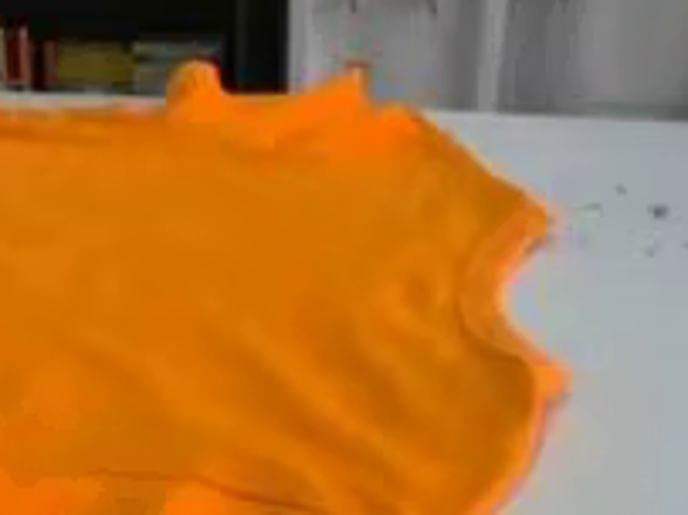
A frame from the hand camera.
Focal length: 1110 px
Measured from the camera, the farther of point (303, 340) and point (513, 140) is point (513, 140).
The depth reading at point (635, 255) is 51.0cm.
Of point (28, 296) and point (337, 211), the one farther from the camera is point (337, 211).
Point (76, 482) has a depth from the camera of 32.3cm.
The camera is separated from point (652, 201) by 57.3cm.
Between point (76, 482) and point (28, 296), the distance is 14.2cm.
